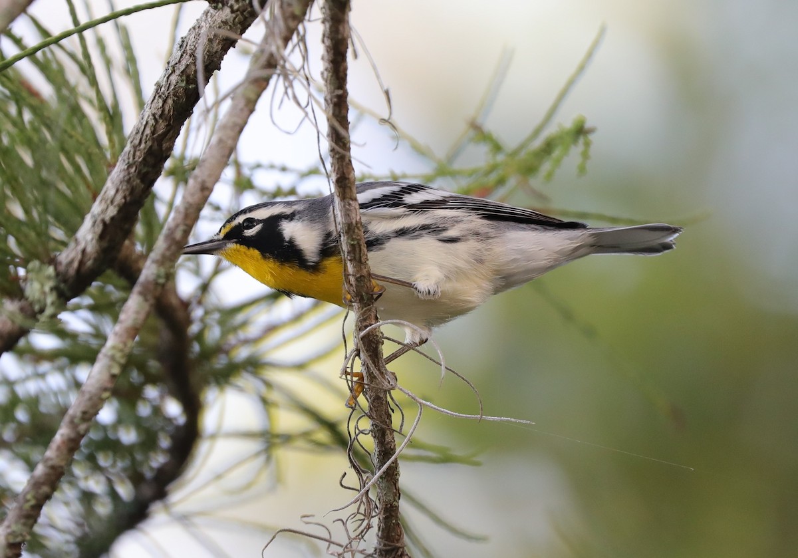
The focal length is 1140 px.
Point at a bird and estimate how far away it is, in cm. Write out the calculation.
Position in the image: (418, 249)
Endpoints: (183, 249), (673, 245)
Size in pixels = √((673 − 183)² + (249 − 245)²) = 490 px
Physical size ≈ 12.8 cm
Depth = focal length × physical size / size in pixels = 1140 × 12.8 / 490 = 29.8 cm
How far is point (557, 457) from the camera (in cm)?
36.6
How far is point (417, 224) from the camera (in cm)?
29.7
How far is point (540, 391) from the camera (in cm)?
36.4
